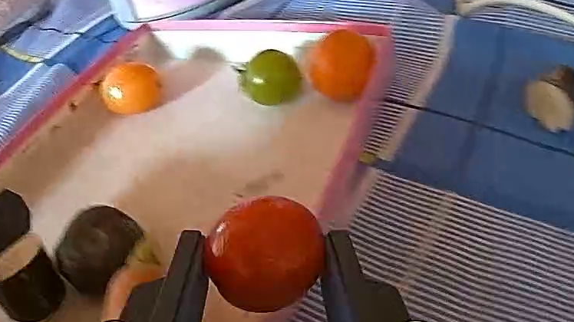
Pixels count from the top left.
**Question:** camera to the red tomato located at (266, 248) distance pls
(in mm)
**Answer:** 106

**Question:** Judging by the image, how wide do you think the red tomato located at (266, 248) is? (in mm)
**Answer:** 29

